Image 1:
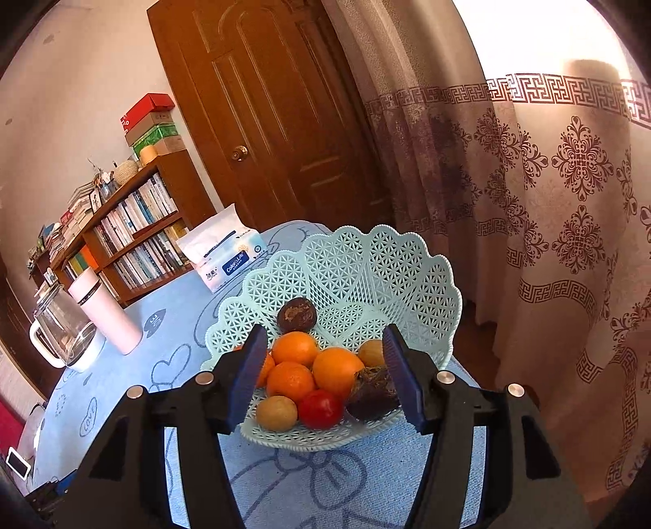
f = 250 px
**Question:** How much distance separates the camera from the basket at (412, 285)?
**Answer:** 0.209m.

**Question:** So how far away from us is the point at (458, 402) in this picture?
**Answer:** 0.060m.

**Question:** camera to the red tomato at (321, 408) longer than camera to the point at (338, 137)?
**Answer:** No.

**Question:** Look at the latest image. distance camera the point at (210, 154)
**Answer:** 1.026m.

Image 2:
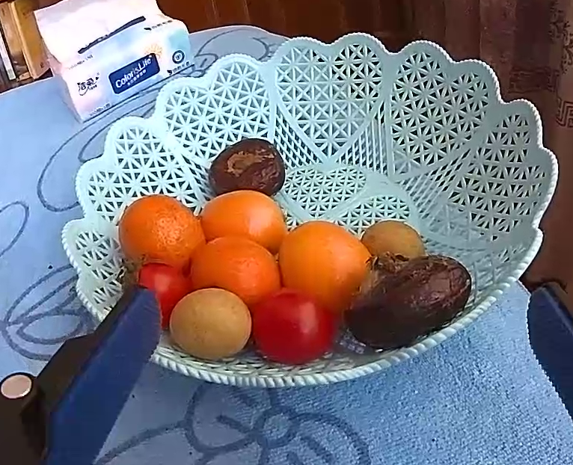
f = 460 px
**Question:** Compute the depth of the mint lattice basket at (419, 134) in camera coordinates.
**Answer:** 0.244m.

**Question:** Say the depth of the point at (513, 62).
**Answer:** 0.688m.

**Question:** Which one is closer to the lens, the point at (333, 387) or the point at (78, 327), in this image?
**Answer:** The point at (333, 387).

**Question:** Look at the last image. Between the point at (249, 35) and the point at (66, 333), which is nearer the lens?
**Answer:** The point at (66, 333).

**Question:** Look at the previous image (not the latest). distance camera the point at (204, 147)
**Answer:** 1.008m.

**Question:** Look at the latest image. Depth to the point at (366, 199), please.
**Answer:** 0.240m.

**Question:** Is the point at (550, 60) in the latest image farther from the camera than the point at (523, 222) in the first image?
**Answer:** Yes.

